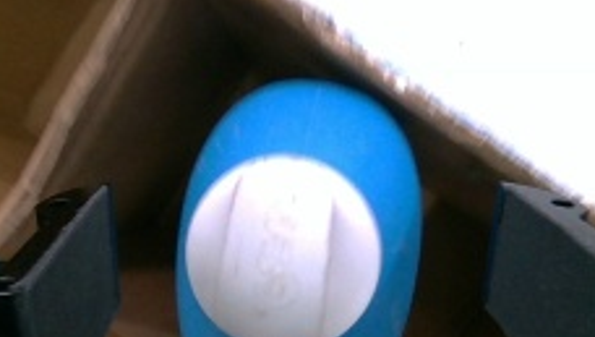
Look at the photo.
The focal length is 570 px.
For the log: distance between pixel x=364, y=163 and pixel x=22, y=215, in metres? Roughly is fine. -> 0.08
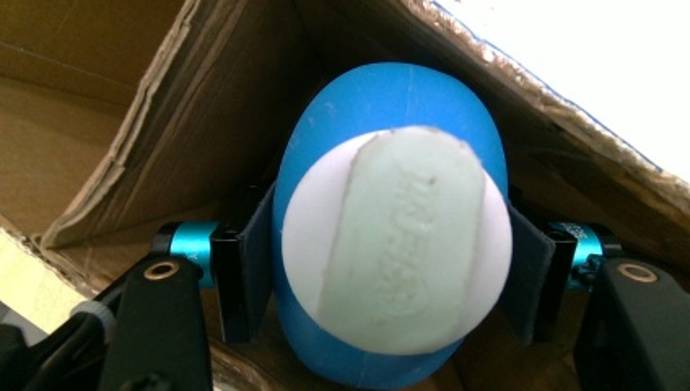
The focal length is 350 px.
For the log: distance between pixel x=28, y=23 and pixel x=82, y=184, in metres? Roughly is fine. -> 0.08
